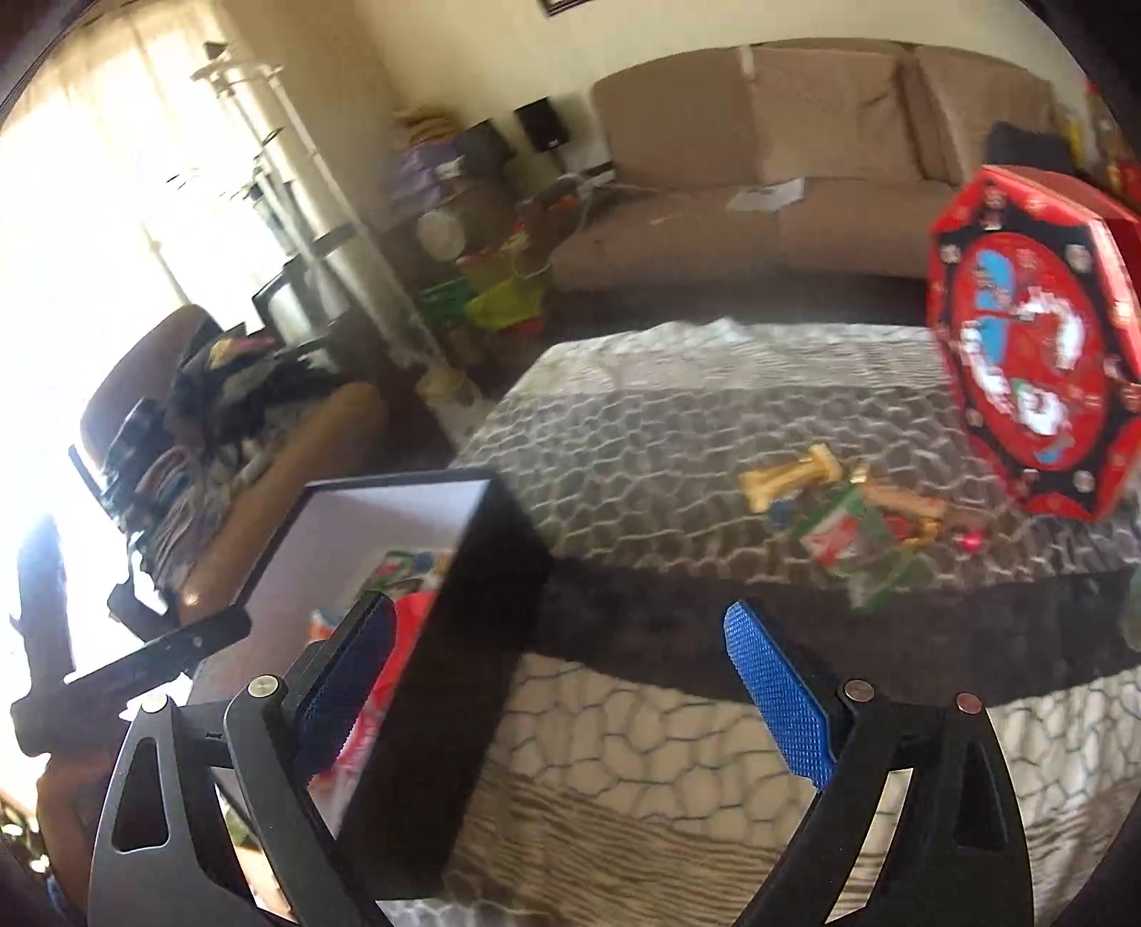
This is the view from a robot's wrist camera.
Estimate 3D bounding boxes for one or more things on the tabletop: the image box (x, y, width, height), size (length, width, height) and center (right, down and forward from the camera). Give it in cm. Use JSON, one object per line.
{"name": "gold wrapped candy", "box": [739, 444, 104, 69], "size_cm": [9.1, 3.4, 1.6], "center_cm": [19.2, 1.3, 34.6]}

